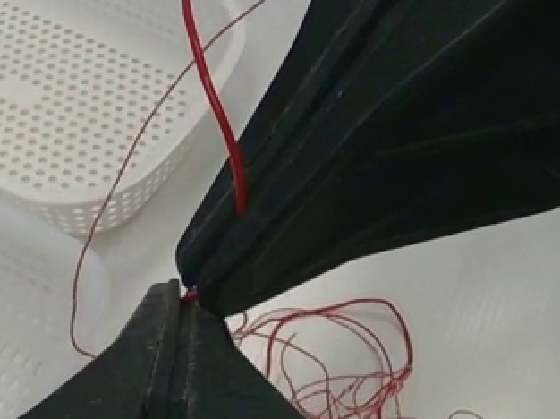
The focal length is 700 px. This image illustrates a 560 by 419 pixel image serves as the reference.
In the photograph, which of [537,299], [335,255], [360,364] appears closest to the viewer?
[335,255]

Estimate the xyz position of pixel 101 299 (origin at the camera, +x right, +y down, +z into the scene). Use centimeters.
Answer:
(-9.7, 4.9, 37.1)

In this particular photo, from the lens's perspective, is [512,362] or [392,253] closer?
[512,362]

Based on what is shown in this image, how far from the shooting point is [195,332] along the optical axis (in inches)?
4.39

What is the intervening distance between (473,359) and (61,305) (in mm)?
278

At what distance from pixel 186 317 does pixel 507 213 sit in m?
0.06

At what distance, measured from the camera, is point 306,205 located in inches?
4.36

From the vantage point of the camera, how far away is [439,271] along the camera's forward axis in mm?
526

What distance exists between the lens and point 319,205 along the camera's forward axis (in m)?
0.11

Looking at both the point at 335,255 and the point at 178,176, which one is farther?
the point at 178,176

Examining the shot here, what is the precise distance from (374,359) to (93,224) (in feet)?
0.70

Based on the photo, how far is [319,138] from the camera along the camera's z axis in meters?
0.11

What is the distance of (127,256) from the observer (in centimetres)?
50.4

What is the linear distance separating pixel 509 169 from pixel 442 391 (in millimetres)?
370

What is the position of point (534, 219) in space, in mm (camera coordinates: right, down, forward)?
(195, 8, 560)

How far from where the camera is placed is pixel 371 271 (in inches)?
20.50

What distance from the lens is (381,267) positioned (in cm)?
52.4

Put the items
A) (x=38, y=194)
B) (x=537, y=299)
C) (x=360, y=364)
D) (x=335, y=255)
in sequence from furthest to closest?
(x=537, y=299) → (x=360, y=364) → (x=38, y=194) → (x=335, y=255)

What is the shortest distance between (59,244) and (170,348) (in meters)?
0.30

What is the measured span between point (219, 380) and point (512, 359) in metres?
0.44

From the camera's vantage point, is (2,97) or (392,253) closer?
(392,253)

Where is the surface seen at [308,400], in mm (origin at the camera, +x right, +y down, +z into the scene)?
(18, 125, 462)

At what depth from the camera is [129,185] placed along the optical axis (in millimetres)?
441
